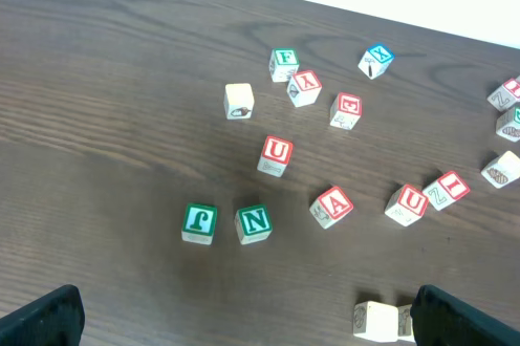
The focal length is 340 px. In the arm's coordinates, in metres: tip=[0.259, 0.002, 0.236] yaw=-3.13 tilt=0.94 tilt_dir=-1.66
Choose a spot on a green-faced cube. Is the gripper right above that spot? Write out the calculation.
Green-faced cube: at (198, 225)
Where the gripper would land: (202, 343)
Error right in the image ≈ -0.013 m
Error up in the image ≈ 0.101 m
Image right, in the arm's axes = (cos(yaw), sin(yaw)) = (cos(-3.13), sin(-3.13)) = (-1.000, -0.012)
Image up, in the arm's axes = (-sin(yaw), cos(yaw)) = (0.012, -1.000)
Move = error right × image right + error up × image up = -0.013 × (-1.000, -0.012) + 0.101 × (0.012, -1.000) = (0.014, -0.101) m
New position = tip + move = (0.259, 0.002) + (0.014, -0.101) = (0.273, -0.099) m
Distance to move = √(0.014² + (-0.101)²) = 0.102 m
Lined up (within 0.02 m)? 0.102 ≥ 0.02, so no
